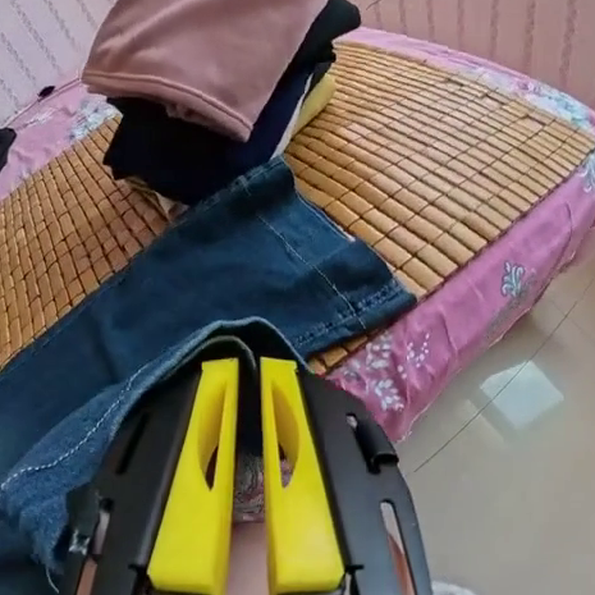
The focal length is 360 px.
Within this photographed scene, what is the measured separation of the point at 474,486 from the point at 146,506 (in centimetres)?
81.3

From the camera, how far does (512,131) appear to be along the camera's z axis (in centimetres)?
48.6

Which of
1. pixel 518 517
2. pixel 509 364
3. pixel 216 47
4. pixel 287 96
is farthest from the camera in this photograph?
pixel 509 364

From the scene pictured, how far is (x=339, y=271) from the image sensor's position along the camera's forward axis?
1.144ft

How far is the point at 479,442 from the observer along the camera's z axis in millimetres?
715

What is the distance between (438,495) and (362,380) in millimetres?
547

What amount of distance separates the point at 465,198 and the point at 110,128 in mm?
766

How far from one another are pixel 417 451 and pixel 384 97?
0.702m

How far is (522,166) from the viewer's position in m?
0.434

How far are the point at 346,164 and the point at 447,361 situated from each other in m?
0.283

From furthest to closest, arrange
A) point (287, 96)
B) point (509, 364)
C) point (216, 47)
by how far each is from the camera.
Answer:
point (509, 364) → point (287, 96) → point (216, 47)

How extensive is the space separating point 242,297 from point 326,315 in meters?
0.087

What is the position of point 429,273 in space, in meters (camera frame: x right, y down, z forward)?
(0.132, -0.027, 0.354)

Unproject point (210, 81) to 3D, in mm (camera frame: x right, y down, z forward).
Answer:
(-81, -227, 335)

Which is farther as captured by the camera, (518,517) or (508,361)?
(508,361)

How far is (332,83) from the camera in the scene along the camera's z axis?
1.849 feet

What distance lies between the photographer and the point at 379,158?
1.550ft

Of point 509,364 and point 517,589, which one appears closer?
point 517,589

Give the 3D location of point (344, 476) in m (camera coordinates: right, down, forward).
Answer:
(0.011, 0.039, 0.072)

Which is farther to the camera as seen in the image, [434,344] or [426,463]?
[426,463]

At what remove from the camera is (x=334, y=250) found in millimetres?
368

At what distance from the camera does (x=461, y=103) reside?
544 millimetres

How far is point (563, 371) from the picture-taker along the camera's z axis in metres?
0.764
